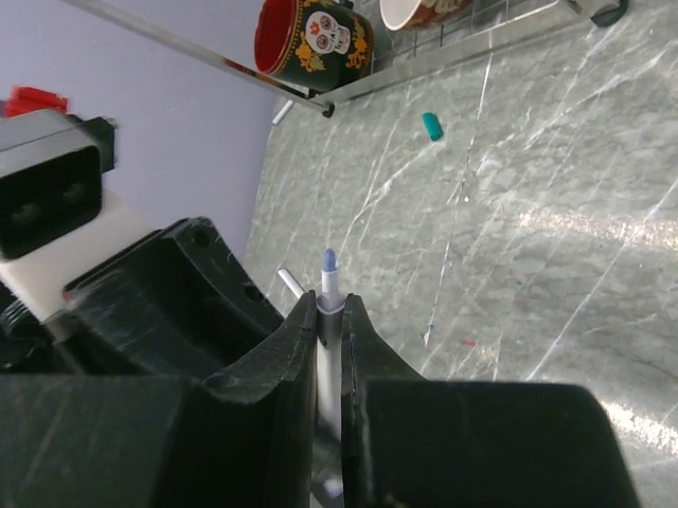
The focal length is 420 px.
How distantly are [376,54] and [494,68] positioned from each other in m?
0.187

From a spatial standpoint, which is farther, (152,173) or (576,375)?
(152,173)

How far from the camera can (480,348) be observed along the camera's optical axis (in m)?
0.352

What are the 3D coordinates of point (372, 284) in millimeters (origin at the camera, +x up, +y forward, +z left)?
(-37, 483, -29)

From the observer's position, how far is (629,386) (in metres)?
0.259

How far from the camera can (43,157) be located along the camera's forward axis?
0.134 metres

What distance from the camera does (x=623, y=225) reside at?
0.902 ft

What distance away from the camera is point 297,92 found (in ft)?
1.886

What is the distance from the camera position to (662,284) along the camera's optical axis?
9.95 inches

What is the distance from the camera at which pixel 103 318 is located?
14.5cm

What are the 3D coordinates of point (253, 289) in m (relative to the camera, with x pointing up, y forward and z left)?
(-0.016, 0.184, 0.041)

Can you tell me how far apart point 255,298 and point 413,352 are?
26.8 centimetres

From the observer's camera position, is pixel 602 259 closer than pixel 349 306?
No

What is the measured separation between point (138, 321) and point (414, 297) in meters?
0.310

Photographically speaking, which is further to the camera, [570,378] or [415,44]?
[415,44]

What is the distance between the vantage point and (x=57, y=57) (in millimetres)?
635

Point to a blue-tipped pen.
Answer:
[327, 273]

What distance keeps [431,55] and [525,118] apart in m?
0.128
